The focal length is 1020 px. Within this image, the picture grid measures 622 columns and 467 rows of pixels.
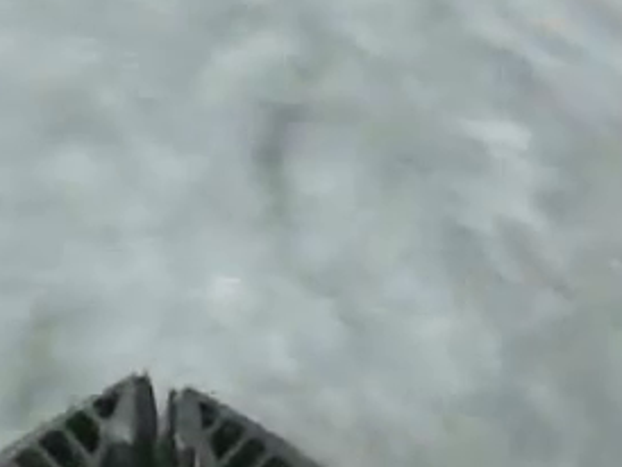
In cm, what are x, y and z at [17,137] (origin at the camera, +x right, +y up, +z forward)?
(-5.4, 1.8, 18.4)

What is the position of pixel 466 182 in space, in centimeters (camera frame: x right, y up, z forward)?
(2.9, 1.0, 19.6)

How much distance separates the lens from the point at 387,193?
7.59 inches

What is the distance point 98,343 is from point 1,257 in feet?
0.076

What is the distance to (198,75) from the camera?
194 millimetres

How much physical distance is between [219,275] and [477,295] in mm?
47

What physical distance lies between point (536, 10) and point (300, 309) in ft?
0.258

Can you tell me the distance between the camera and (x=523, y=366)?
187 millimetres

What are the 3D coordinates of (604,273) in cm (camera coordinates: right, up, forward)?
(5.4, -0.7, 19.5)

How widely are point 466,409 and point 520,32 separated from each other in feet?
0.249

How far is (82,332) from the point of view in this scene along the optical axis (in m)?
0.175

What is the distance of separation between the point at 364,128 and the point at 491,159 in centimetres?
2.5

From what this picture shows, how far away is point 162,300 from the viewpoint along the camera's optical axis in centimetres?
17.9

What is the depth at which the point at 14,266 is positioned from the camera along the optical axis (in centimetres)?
17.7

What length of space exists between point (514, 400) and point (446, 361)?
14mm

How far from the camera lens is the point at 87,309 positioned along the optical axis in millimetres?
177

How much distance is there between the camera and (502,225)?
0.638 feet

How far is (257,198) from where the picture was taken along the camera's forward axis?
0.618 ft
